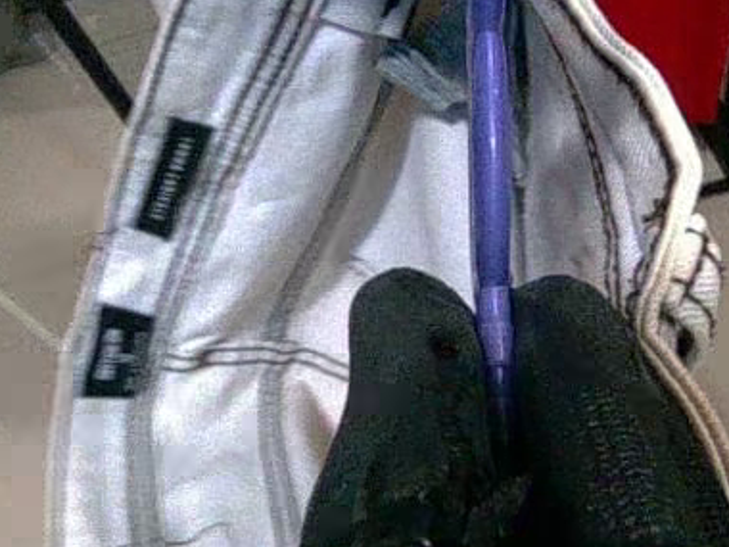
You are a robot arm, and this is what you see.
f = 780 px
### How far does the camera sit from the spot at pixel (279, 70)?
17.7 centimetres

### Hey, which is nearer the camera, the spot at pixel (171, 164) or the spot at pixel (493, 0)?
The spot at pixel (493, 0)

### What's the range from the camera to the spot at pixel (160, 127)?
18.9 centimetres

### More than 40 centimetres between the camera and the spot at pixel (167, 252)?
No

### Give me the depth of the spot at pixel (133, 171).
19.8 centimetres

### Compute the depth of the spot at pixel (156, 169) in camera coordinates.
19.6 centimetres

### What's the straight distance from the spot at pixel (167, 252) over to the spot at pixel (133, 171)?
2.2 centimetres

